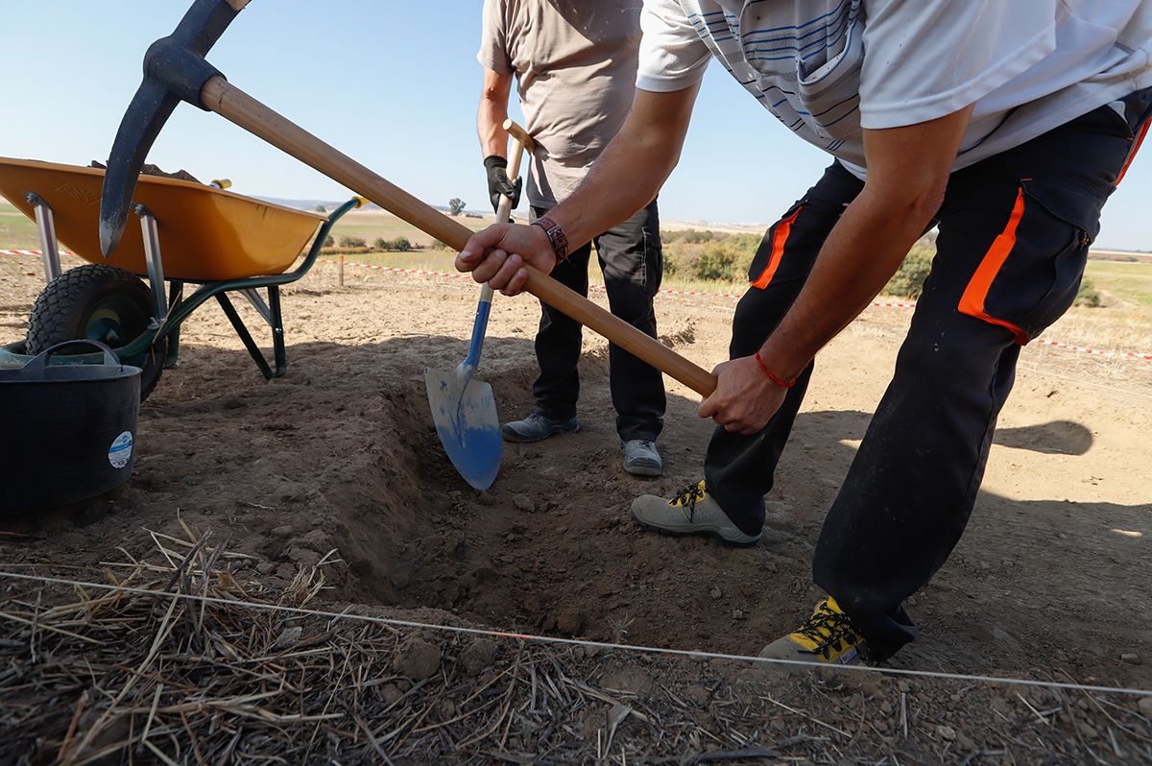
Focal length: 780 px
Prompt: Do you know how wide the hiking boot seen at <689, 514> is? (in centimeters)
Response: Approximately 11.6 cm.

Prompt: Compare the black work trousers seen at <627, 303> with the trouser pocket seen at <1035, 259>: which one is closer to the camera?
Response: The trouser pocket is nearer the lens.

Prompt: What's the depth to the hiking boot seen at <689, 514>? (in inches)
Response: 62.5 in, roughly.

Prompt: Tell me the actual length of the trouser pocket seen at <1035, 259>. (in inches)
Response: Roughly 8.1 in.

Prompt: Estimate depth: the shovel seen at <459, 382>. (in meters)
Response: Somewhere near 1.959 m.

